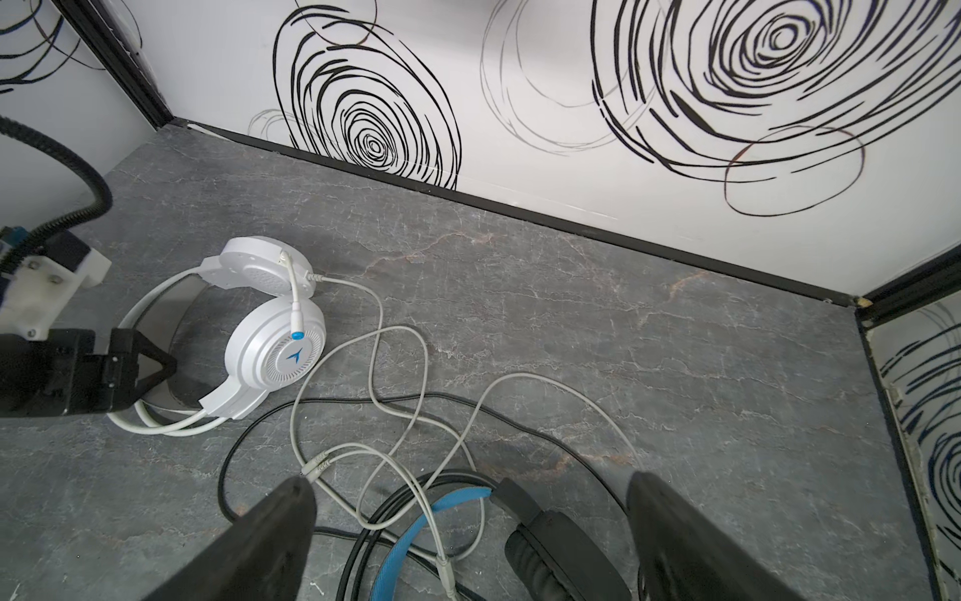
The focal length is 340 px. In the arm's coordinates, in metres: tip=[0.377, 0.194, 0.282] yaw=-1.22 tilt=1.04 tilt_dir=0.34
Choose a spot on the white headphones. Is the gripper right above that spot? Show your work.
White headphones: pixel (276, 338)
Going straight down, the gripper lands at: (458, 519)
Error right in the picture: about -0.165 m
Error up in the picture: about 0.126 m
Picture right, in the arm's axes = (cos(yaw), sin(yaw)) = (cos(-1.22), sin(-1.22)) = (0.344, -0.939)
Picture up, in the arm's axes = (-sin(yaw), cos(yaw)) = (0.939, 0.344)
Move = error right * picture right + error up * picture up = -0.165 * (0.344, -0.939) + 0.126 * (0.939, 0.344) = (0.062, 0.198) m
Target = tip + move = (0.377, 0.194) + (0.062, 0.198) = (0.439, 0.392) m
Length of the move = sqrt(0.062^2 + 0.198^2) = 0.207 m
Lined up (within 0.02 m)? 0.207 >= 0.02, so no
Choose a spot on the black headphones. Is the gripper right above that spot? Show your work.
Black headphones: pixel (562, 551)
Going straight down, the gripper lands at: (458, 519)
Error right in the picture: about 0.073 m
Error up in the picture: about -0.021 m
Picture right, in the arm's axes = (cos(yaw), sin(yaw)) = (cos(-1.22), sin(-1.22)) = (0.344, -0.939)
Picture up, in the arm's axes = (-sin(yaw), cos(yaw)) = (0.939, 0.344)
Move = error right * picture right + error up * picture up = 0.073 * (0.344, -0.939) + (-0.021) * (0.939, 0.344) = (0.005, -0.076) m
Target = tip + move = (0.377, 0.194) + (0.005, -0.076) = (0.382, 0.118) m
Length of the move = sqrt(0.005^2 + (-0.076)^2) = 0.076 m
Lined up (within 0.02 m)? 0.076 >= 0.02, so no
